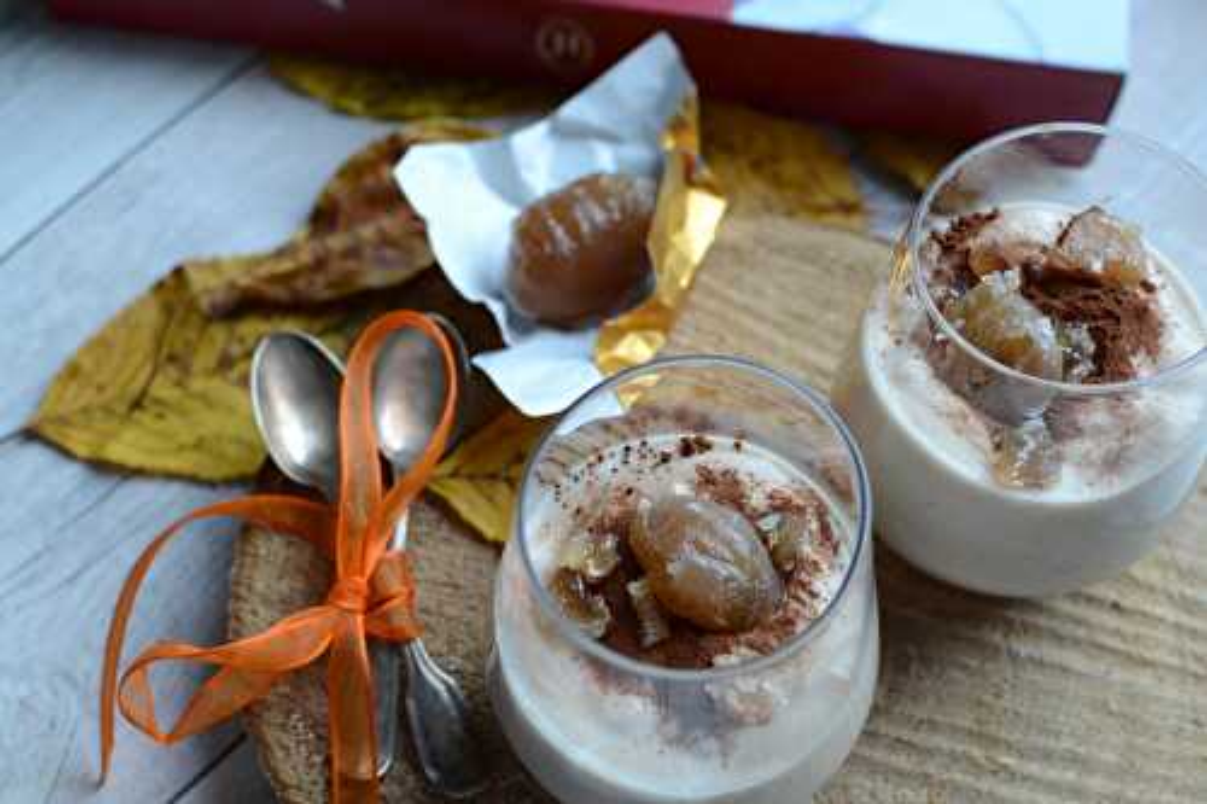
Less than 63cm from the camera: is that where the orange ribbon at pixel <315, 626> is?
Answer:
yes
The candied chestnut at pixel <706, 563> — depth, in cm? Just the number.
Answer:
45.4
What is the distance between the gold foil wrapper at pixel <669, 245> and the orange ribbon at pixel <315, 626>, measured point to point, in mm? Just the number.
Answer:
151
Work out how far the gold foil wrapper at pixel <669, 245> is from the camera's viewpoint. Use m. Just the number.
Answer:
0.587
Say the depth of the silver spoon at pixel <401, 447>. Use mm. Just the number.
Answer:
546
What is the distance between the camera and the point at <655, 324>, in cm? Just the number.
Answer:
57.9
